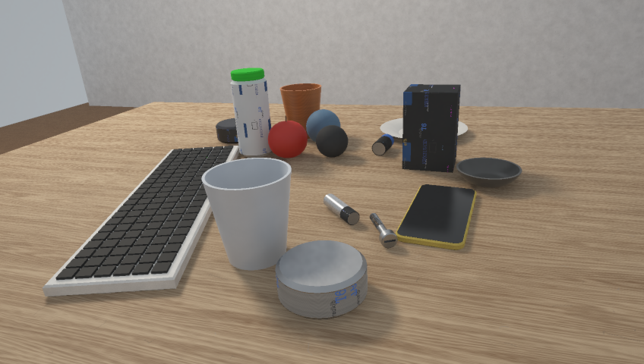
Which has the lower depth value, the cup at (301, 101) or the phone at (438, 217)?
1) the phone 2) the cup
1
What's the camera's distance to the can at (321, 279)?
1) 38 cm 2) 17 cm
1
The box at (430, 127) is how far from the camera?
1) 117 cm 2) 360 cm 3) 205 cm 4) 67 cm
4
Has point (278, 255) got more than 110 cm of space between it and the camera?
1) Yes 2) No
2
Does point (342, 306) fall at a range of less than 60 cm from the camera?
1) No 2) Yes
2
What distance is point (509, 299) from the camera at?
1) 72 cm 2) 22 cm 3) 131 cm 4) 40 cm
4
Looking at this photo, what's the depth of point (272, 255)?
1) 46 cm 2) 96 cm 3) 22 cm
1
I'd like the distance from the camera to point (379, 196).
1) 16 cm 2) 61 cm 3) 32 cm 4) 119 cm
2
